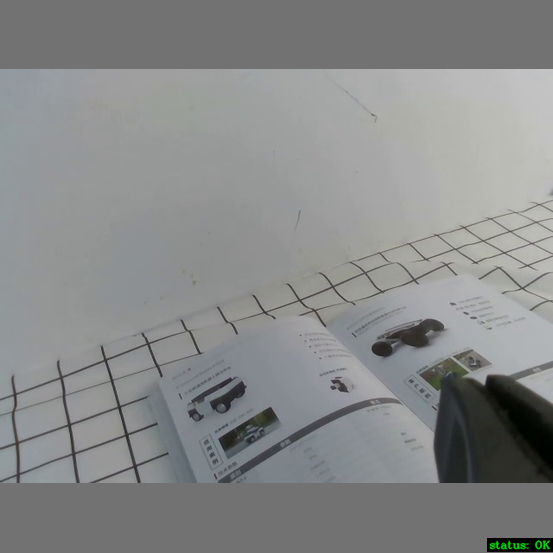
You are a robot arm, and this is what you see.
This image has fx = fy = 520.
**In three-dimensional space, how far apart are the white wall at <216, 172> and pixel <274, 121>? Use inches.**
3.1

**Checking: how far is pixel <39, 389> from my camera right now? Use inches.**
20.6

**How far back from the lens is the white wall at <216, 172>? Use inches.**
20.3

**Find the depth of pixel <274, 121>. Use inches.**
20.4

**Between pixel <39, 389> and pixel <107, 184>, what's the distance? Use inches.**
8.6

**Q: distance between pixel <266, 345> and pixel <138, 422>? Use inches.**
5.5

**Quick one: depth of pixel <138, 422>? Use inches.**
18.9

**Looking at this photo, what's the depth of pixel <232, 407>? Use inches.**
17.9

